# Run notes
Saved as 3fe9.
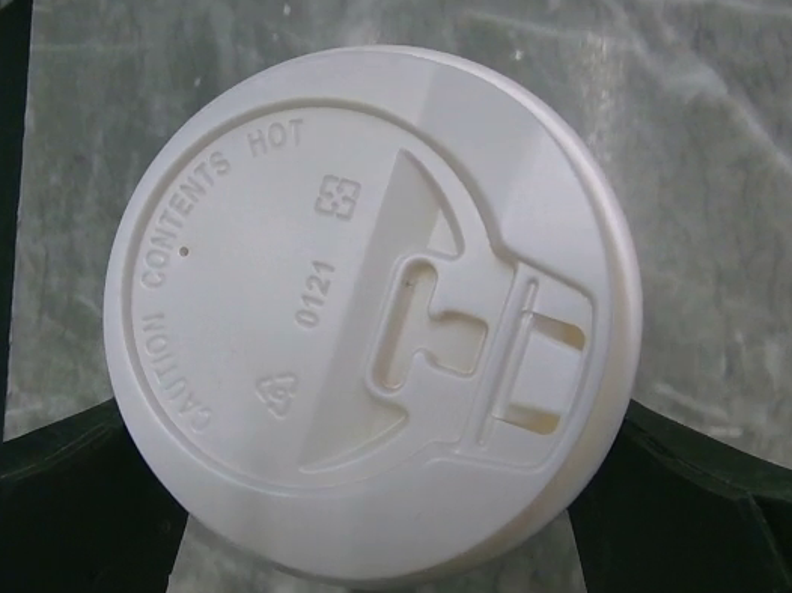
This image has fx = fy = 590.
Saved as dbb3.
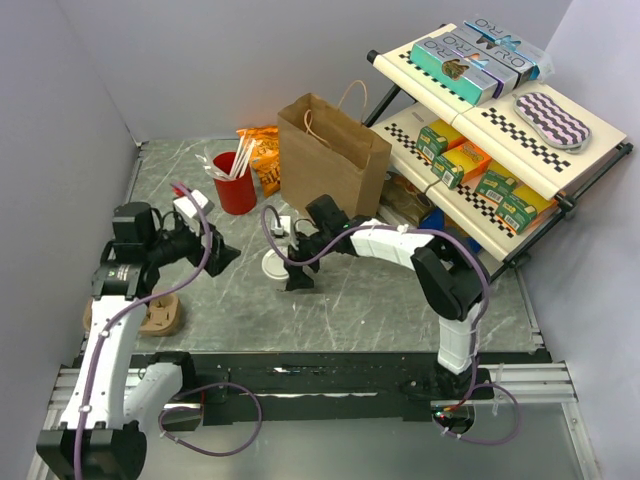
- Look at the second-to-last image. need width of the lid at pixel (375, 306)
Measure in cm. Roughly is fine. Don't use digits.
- Eight centimetres.
